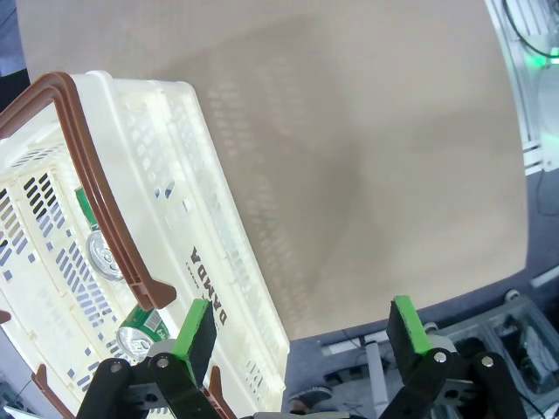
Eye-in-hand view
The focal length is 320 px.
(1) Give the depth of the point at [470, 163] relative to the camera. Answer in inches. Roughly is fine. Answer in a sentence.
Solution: From the lens, the point at [470, 163] is about 13 inches away.
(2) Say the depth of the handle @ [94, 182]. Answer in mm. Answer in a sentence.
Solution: The handle @ [94, 182] has a depth from the camera of 149 millimetres.
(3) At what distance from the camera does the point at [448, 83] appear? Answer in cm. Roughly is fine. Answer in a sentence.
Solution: The camera is separated from the point at [448, 83] by 29 centimetres.
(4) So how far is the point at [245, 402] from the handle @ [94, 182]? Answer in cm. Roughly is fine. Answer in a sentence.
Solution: A string stretched from the point at [245, 402] to the handle @ [94, 182] would measure 23 centimetres.
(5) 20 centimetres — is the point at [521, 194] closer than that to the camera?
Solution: nope
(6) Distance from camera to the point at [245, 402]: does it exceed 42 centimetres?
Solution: nope
